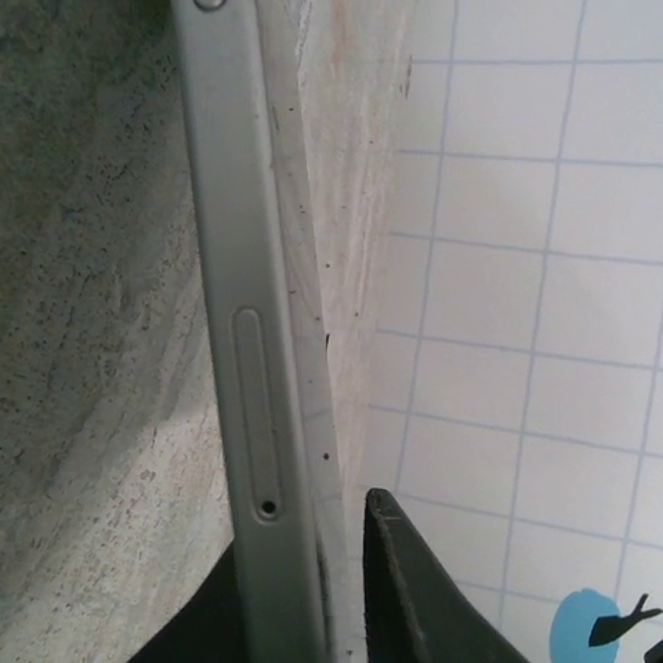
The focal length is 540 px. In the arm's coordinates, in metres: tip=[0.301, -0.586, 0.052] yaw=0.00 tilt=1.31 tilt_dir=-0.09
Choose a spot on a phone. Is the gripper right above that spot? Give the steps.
Phone: at (256, 347)
Spot straight below the gripper: (128, 477)
Error right in the image: about -0.015 m (as if seen from straight overhead; perspective puts the point's pixel right of the landing spot)
Error up in the image: about 0.046 m
Image right, in the arm's axes = (cos(yaw), sin(yaw)) = (cos(0.00), sin(0.00)) = (1.000, 0.000)
Image up, in the arm's axes = (-sin(yaw), cos(yaw)) = (0.000, 1.000)
Move = error right * image right + error up * image up = -0.015 * (1.000, 0.000) + 0.046 * (0.000, 1.000) = (-0.015, 0.046) m
New position = tip + move = (0.301, -0.586) + (-0.015, 0.046) = (0.286, -0.540) m
Distance to move = sqrt((-0.015)^2 + 0.046^2) = 0.048 m
Lined up (within 0.02 m)? 0.048 >= 0.02, so no
